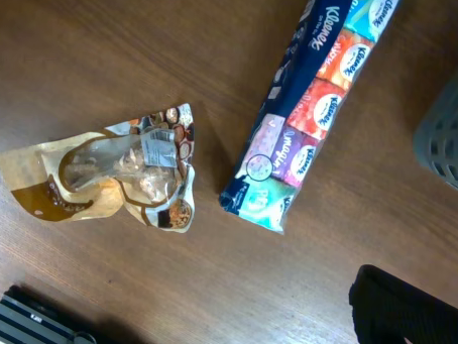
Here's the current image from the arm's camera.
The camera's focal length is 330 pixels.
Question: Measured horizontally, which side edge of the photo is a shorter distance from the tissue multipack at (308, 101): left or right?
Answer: right

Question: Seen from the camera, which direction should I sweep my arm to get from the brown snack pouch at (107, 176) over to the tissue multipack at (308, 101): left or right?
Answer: right

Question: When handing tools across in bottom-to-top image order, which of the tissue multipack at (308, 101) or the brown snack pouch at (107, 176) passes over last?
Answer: the tissue multipack

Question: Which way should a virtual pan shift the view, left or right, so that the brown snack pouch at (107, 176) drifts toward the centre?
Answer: left

